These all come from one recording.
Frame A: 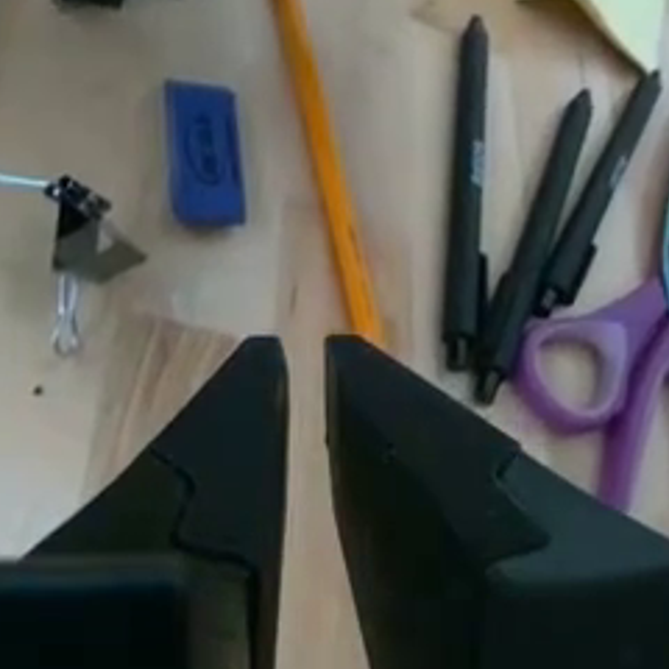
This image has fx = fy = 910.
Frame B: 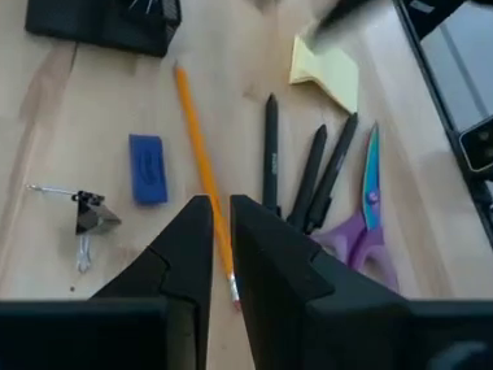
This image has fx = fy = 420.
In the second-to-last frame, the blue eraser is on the left.
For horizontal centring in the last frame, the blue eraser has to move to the right.
